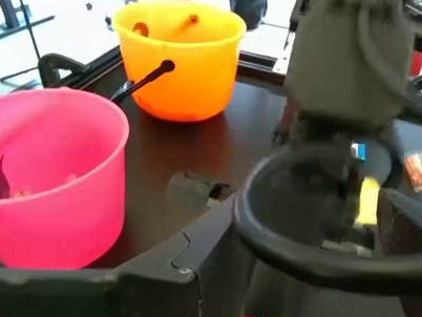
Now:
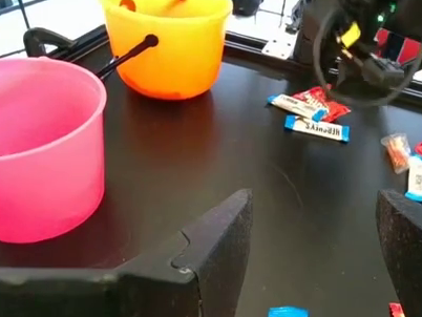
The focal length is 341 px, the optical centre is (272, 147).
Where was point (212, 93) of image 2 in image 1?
[225, 114]
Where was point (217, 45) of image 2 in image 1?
[232, 68]
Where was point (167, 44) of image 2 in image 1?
[182, 69]
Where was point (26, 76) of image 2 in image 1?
[46, 107]
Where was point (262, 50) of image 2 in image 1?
[273, 69]
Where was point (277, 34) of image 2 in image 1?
[287, 51]
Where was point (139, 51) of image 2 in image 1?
[155, 77]
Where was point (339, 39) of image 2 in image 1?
hidden
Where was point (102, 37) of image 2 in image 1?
[114, 59]
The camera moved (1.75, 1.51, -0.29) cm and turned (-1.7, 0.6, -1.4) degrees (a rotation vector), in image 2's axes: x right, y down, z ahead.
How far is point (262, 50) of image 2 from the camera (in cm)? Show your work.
Same point in image 1: (273, 69)
Lens distortion: small
Corrected for the turn = (273, 69) rotated by (1.7, -0.6, 1.4) degrees = (271, 58)
Parallax in x = 271 − 262 = 9 px, too small to triangulate
Depth by eye ≈ 63.9 cm
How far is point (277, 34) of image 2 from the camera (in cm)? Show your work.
Same point in image 1: (287, 51)
Lens distortion: small
Corrected for the turn = (287, 51) rotated by (1.7, -0.6, 1.4) degrees = (286, 40)
Parallax in x = 286 − 277 = 9 px, too small to triangulate
Depth by eye ≈ 69.9 cm
